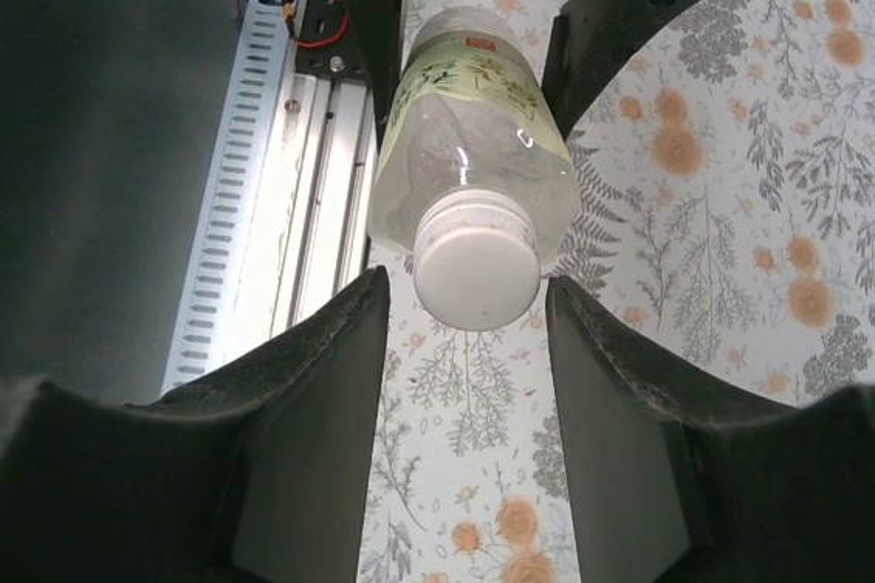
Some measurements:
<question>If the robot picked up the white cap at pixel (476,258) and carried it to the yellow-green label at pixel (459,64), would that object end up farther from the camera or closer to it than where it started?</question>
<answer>farther</answer>
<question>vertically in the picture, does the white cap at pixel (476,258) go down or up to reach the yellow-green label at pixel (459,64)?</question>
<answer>up</answer>
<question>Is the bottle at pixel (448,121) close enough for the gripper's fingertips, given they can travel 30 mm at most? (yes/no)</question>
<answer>No</answer>
